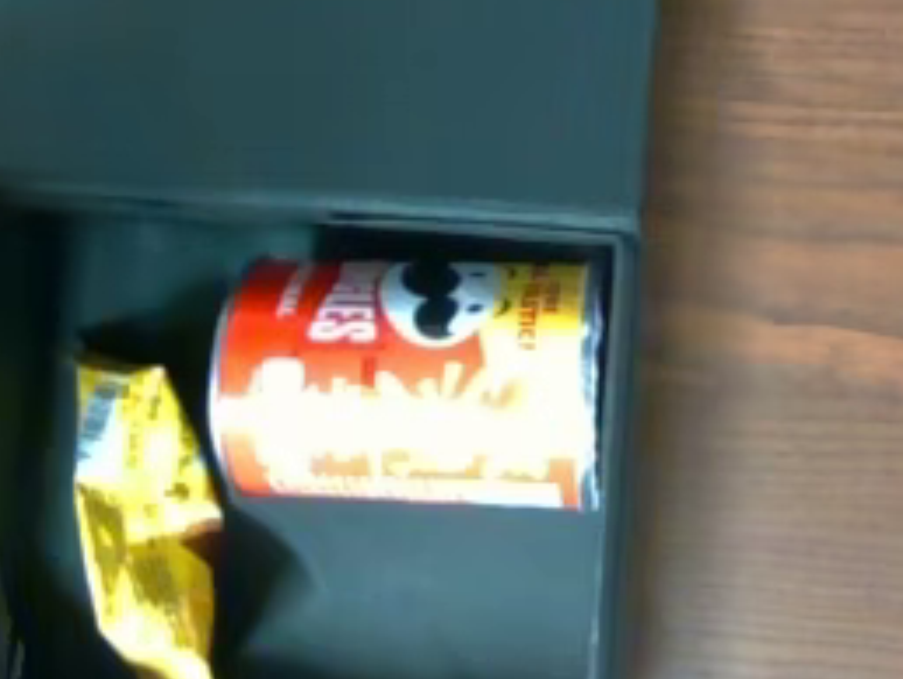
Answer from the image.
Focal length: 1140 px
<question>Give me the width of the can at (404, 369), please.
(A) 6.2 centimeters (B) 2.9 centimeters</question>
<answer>(A) 6.2 centimeters</answer>
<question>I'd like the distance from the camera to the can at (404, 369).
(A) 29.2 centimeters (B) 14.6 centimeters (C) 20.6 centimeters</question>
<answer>(A) 29.2 centimeters</answer>
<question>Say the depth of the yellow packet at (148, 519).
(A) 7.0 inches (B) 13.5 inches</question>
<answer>(B) 13.5 inches</answer>
